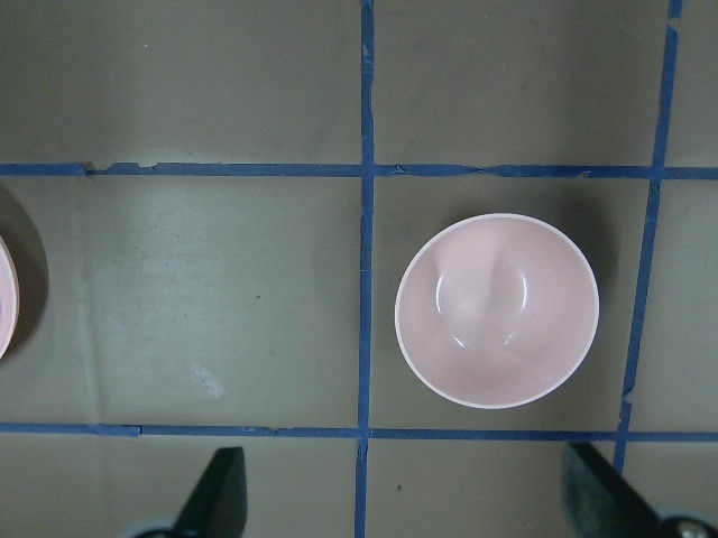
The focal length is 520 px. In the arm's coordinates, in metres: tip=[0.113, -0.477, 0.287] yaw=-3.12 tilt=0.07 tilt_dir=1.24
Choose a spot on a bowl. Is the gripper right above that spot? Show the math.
Bowl: at (497, 308)
Where the gripper would land: (384, 283)
Gap right in the image ~ 0.097 m
Gap up in the image ~ -0.023 m
Image right, in the arm's axes = (cos(yaw), sin(yaw)) = (cos(-3.12), sin(-3.12)) = (-1.000, -0.022)
Image up, in the arm's axes = (-sin(yaw), cos(yaw)) = (0.022, -1.000)
Move = gap right * image right + gap up * image up = 0.097 * (-1.000, -0.022) + (-0.023) * (0.022, -1.000) = (-0.098, 0.021) m
Target = tip + move = (0.113, -0.477) + (-0.098, 0.021) = (0.015, -0.456) m
Length of the move = sqrt((-0.098)**2 + 0.021**2) = 0.100 m
Lined up (within 0.02 m)? 0.100 >= 0.02, so no
